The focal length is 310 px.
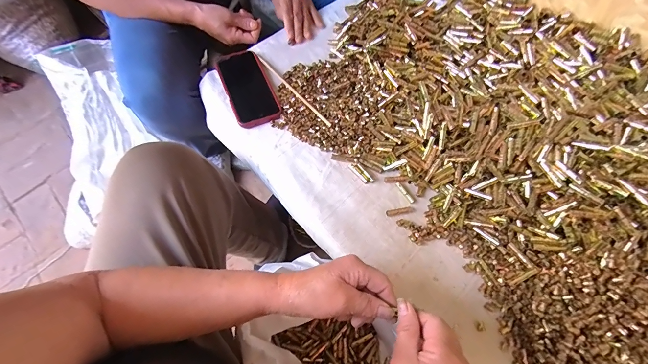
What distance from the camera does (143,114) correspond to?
1.899ft

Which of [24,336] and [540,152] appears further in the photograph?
[540,152]

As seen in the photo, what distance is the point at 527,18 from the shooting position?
1.782 ft

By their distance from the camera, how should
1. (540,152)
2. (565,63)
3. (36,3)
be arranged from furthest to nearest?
(36,3) → (565,63) → (540,152)

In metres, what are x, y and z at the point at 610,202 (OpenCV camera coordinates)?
(0.359, 0.026, 0.390)

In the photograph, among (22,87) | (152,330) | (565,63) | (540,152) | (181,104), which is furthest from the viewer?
(22,87)

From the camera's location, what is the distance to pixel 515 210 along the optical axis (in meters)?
0.443

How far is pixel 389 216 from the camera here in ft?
1.570

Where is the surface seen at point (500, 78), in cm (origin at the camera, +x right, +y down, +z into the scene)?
(29.9, -17.6, 52.5)

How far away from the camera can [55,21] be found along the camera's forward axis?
36.28 inches

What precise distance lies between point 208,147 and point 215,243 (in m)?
0.380

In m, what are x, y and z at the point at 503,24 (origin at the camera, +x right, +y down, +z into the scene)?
(0.324, -0.285, 0.561)

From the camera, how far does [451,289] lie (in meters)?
0.438

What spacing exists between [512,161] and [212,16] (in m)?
0.567

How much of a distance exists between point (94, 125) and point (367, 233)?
0.705 m

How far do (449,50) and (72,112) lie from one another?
2.821 ft

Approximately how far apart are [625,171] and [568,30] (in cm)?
27.2

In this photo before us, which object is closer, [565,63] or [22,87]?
[565,63]

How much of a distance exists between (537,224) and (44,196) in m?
1.180

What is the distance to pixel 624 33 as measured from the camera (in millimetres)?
478

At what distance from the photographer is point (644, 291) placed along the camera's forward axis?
0.366 meters

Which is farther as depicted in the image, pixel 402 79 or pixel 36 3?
pixel 36 3

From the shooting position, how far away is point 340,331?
546 mm
